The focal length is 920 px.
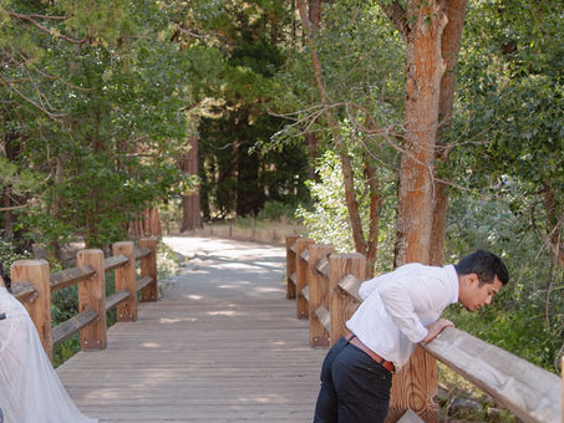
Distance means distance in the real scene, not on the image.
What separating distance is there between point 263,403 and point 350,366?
10.8 feet

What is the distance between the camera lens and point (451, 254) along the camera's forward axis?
19.3 m

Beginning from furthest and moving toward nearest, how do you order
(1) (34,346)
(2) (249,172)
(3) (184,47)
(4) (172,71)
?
(2) (249,172) → (3) (184,47) → (4) (172,71) → (1) (34,346)

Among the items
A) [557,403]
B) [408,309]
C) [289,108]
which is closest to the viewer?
[557,403]

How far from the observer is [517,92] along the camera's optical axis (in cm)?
1097

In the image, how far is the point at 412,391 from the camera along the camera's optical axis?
4266 millimetres

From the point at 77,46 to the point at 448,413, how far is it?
7.63 m

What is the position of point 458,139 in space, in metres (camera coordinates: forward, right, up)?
(11.51, 2.09, 0.86)

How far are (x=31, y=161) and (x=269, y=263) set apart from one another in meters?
11.1

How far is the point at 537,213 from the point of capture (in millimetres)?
12898

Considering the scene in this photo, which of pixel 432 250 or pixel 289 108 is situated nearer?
pixel 432 250

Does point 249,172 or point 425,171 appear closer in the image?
point 425,171

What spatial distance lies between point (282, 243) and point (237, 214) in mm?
8981

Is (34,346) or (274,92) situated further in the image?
(274,92)

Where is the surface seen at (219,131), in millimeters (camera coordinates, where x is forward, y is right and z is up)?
(36390, -2465, 3162)

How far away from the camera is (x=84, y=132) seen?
14.6 metres

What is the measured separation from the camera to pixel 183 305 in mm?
14444

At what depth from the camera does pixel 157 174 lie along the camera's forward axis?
1517 centimetres

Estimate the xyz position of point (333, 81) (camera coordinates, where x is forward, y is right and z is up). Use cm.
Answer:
(1772, 93, 245)

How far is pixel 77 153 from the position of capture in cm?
1429

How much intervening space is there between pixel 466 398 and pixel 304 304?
7.39ft

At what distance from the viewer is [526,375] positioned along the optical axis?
2.66 metres

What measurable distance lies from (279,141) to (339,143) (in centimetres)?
379
